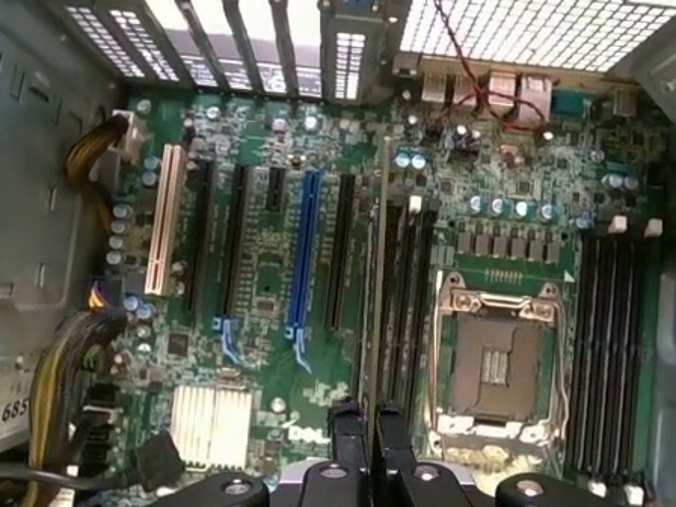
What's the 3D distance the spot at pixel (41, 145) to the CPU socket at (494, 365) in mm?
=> 264 mm.
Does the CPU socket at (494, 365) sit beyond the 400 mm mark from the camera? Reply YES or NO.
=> NO.
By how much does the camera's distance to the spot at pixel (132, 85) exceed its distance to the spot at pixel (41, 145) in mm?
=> 81 mm.
